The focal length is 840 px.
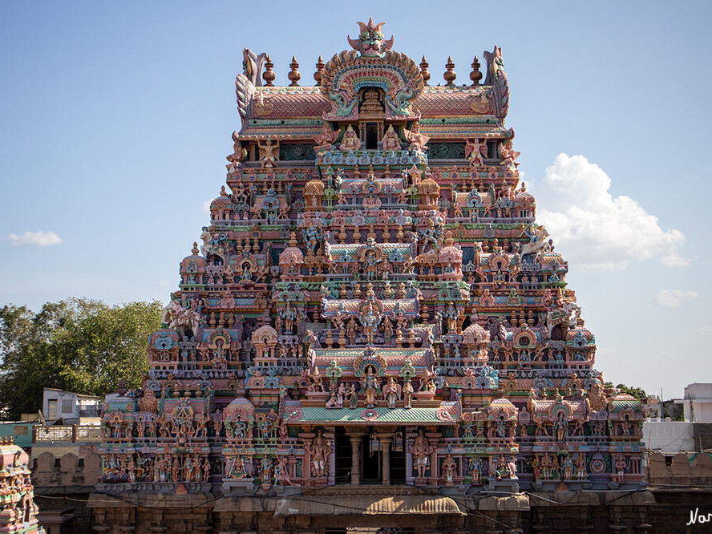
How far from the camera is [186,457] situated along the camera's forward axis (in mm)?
24999

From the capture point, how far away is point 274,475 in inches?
953

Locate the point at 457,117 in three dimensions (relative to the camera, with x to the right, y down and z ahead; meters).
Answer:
(3.89, -5.73, 32.39)

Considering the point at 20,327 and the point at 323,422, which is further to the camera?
the point at 20,327

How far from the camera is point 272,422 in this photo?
2423 centimetres

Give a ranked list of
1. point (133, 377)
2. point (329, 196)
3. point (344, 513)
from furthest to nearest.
point (133, 377), point (329, 196), point (344, 513)

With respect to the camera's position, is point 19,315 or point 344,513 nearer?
point 344,513

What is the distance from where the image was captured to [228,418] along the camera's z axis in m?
24.2

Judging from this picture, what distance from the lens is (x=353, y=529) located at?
24.1m

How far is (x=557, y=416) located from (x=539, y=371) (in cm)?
231

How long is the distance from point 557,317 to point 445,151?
27.6 feet

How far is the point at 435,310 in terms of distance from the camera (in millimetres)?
26868

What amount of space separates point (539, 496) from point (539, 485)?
351mm

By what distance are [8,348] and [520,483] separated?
43224 mm

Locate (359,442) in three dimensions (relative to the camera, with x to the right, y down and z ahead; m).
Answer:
(0.10, 4.95, 23.77)

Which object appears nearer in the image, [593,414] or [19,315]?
[593,414]

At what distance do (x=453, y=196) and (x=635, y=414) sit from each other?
32.4 feet

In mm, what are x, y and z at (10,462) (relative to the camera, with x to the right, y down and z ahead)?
(-8262, 4673, 20192)

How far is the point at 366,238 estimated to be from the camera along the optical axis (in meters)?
27.9

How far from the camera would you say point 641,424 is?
82.4ft

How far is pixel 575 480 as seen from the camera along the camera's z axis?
25.0 metres

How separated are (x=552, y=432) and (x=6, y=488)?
15048 millimetres

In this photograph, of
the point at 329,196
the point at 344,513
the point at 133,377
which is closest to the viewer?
the point at 344,513
